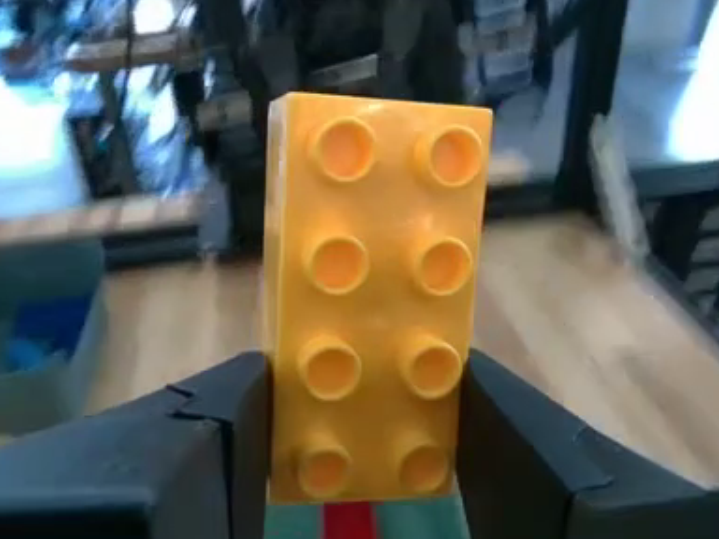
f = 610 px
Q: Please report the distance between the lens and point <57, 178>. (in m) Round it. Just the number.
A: 2.99
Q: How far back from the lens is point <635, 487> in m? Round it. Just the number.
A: 0.06
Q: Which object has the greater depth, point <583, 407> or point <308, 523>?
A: point <583, 407>
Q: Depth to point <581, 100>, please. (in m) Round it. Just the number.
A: 0.65
